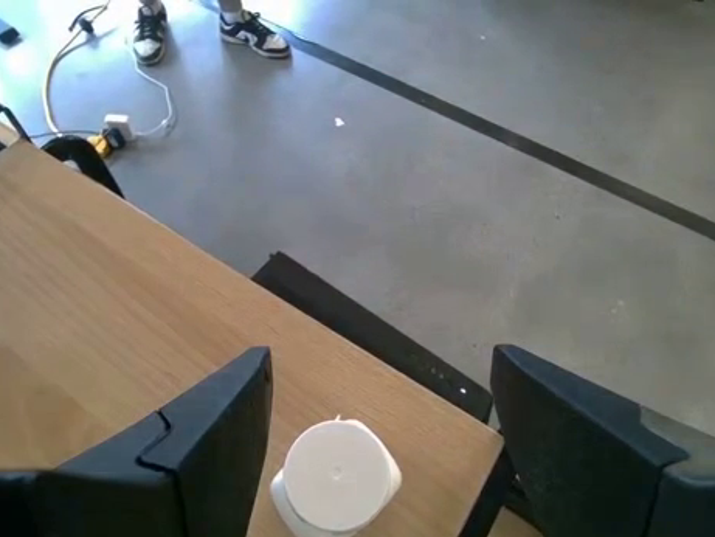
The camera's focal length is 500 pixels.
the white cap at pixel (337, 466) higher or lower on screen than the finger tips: lower
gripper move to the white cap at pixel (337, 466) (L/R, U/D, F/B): 13 millimeters to the left / 72 millimeters down / 52 millimeters forward
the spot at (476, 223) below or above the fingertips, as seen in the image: above
